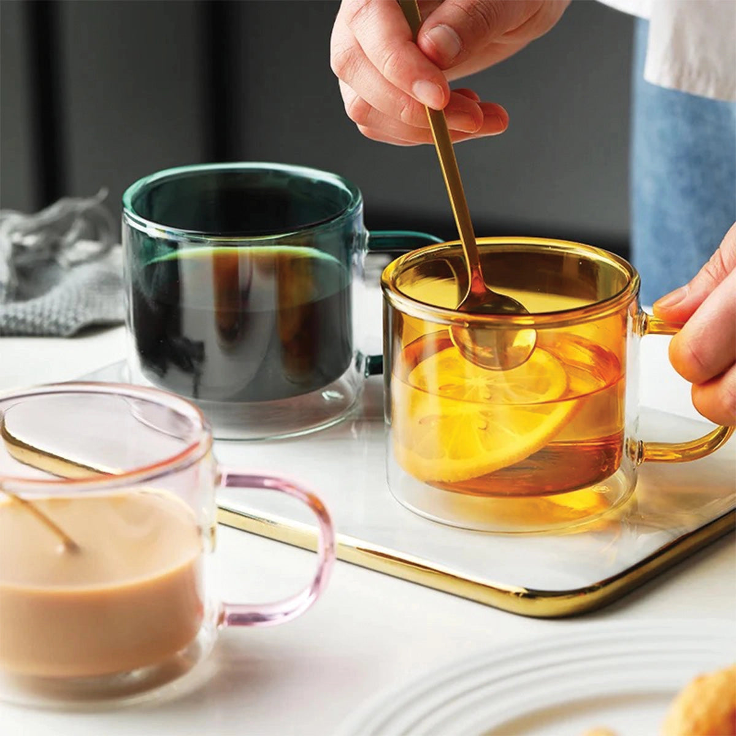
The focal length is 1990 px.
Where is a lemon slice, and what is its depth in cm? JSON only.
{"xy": [475, 414], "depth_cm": 65.2}
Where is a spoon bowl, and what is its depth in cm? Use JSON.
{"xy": [493, 339], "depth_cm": 64.2}
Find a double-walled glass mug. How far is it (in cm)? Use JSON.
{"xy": [249, 293], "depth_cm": 73.5}
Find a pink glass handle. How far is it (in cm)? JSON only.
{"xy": [323, 557], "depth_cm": 58.6}
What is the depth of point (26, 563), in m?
0.56
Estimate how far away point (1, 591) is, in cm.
56.3
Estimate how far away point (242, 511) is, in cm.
68.1
